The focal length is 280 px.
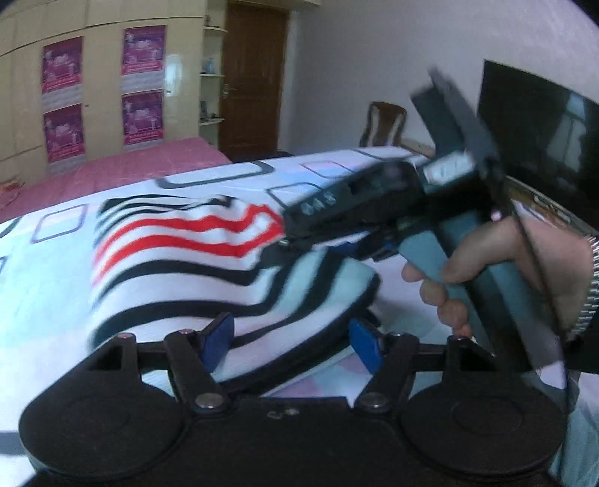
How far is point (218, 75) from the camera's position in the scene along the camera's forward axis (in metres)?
2.359

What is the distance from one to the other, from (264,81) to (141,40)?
5.244 feet

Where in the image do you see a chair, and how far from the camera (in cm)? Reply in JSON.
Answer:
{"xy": [385, 123], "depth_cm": 209.2}

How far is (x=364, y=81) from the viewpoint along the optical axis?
2.143 m

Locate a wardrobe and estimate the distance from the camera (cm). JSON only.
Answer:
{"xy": [104, 75], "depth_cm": 150.3}

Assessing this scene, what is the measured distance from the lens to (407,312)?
225 millimetres

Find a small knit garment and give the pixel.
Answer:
(179,263)

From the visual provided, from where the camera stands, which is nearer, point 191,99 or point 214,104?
point 191,99

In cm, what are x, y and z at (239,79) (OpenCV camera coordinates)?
(-60.9, -193.1, 262.0)

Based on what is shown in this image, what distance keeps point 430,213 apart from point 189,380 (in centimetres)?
14.3

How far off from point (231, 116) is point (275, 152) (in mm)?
800

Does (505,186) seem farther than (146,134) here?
No

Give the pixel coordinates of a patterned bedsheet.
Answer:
(48, 276)

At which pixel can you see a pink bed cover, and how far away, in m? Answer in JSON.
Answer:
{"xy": [131, 161], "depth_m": 1.376}

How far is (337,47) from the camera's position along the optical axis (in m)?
2.205

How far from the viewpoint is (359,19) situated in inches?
73.21

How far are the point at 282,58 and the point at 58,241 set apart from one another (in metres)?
3.405

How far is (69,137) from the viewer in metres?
1.575

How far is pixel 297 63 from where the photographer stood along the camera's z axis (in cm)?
273.8

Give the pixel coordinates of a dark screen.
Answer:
(542, 142)

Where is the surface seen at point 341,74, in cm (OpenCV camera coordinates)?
(47.5, -175.6, 230.9)

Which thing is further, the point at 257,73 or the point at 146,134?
the point at 257,73

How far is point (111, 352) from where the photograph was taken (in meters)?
0.077
